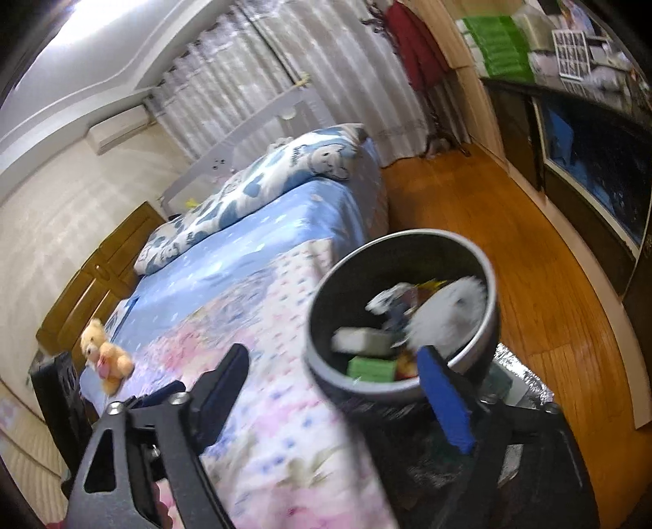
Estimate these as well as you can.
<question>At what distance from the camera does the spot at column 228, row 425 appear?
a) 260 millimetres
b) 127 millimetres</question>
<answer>a) 260 millimetres</answer>
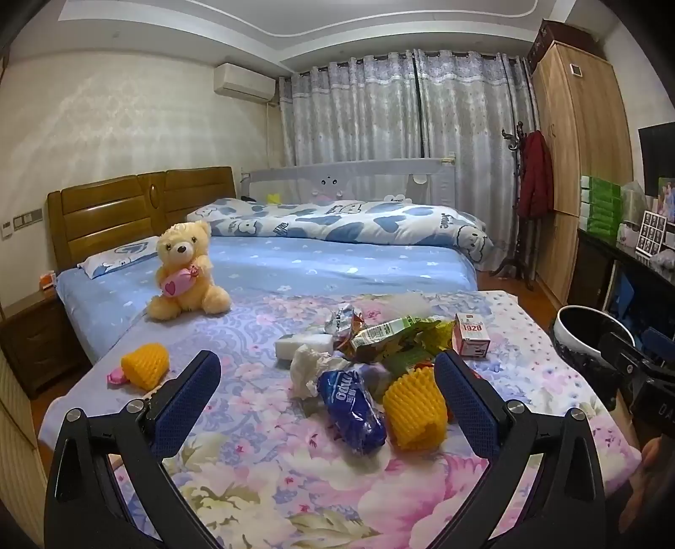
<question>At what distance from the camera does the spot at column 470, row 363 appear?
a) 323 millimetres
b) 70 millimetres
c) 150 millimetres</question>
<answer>a) 323 millimetres</answer>
